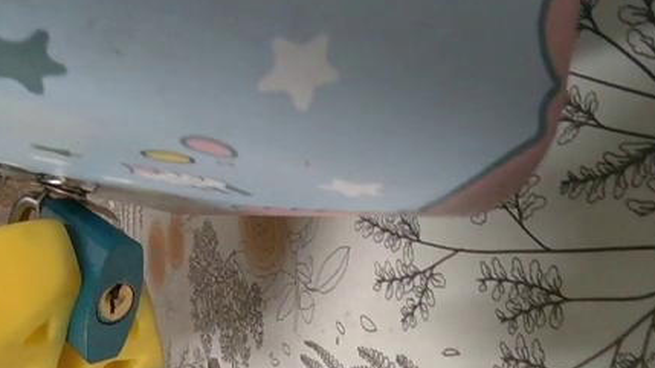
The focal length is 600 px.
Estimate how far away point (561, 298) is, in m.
0.10
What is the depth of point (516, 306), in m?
0.11
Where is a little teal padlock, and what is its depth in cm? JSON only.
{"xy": [104, 280], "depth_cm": 10.7}
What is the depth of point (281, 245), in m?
0.19
